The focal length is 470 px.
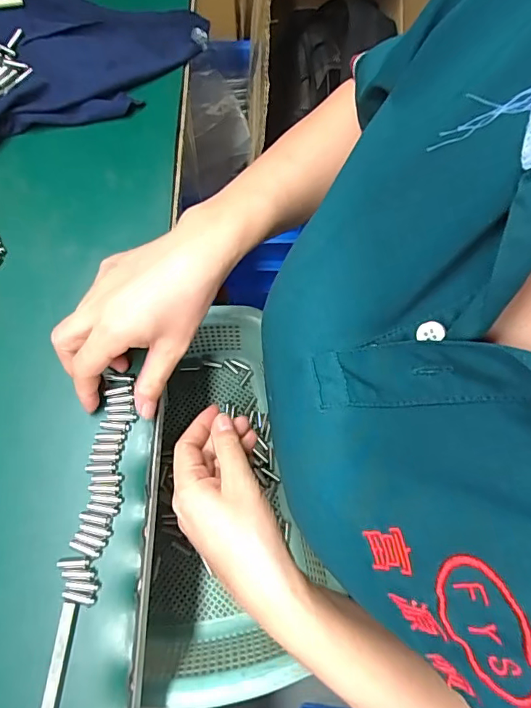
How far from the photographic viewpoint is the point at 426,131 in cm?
21.8

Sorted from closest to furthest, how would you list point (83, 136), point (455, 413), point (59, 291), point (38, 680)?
point (455, 413)
point (38, 680)
point (59, 291)
point (83, 136)

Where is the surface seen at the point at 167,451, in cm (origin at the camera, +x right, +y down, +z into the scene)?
(-10.2, 9.6, 47.1)

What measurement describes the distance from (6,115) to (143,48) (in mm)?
148

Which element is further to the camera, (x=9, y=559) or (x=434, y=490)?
(x=9, y=559)

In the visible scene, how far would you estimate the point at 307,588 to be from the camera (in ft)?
0.920

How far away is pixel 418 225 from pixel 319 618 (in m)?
0.214

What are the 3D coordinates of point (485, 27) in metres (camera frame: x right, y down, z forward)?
(0.089, -0.136, 0.199)

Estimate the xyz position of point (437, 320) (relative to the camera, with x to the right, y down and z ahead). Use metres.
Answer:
(0.066, -0.014, 0.195)

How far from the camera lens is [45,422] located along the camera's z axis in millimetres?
331

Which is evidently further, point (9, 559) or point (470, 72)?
point (9, 559)

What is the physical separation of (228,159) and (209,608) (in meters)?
0.533

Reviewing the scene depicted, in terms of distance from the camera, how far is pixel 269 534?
0.290 m

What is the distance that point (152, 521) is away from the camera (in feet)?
1.059

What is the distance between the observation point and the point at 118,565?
307 mm

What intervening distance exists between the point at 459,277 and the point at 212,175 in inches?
20.65

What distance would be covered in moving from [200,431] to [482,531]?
0.207 metres

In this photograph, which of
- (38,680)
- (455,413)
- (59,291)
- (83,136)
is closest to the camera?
(455,413)

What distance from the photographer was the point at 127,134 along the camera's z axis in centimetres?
39.8

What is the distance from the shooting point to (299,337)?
238mm

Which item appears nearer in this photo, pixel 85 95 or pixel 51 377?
pixel 51 377

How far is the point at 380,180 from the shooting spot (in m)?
0.232

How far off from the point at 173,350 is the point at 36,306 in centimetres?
13.5
